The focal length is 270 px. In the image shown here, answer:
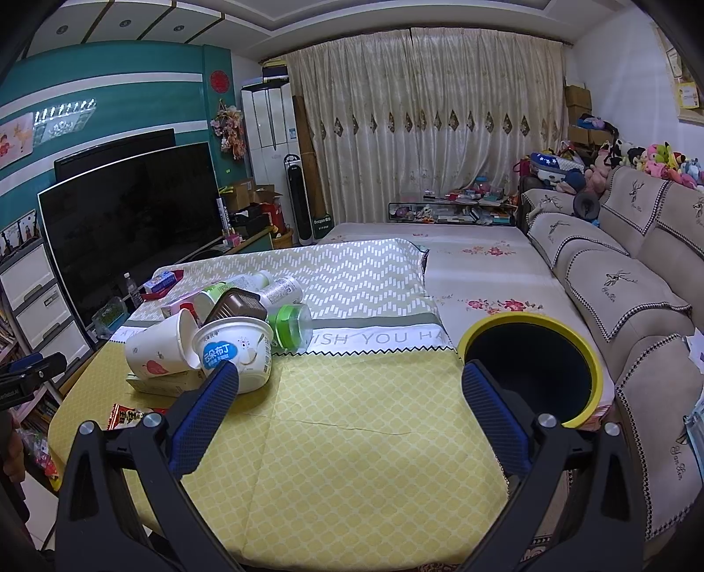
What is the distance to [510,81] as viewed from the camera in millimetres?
1765

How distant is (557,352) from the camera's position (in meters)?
0.35

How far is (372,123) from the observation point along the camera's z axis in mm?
2497

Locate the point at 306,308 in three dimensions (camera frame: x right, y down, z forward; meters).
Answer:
(-0.056, 0.026, 0.345)

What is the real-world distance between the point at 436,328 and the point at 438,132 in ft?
9.05

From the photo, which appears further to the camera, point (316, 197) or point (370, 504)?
point (316, 197)

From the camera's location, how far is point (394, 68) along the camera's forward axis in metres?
2.10

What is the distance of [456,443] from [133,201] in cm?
197.5

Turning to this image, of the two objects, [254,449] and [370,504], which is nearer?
[370,504]

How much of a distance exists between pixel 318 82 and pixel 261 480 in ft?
10.80

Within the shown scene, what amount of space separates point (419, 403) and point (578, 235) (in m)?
1.63

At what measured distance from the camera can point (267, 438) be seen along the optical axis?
8.63 inches

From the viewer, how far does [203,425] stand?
0.238 feet

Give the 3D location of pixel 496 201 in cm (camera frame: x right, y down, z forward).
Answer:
(138.4, -81.8, 221.9)

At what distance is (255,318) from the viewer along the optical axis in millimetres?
269

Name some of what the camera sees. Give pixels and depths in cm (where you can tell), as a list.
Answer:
- sofa [637,308]
- tub [236,353]: 24.0 cm
- yellow-rimmed bin [590,374]

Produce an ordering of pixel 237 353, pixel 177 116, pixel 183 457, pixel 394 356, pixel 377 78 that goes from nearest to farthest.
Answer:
pixel 183 457
pixel 237 353
pixel 394 356
pixel 177 116
pixel 377 78

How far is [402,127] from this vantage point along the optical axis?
97.19 inches
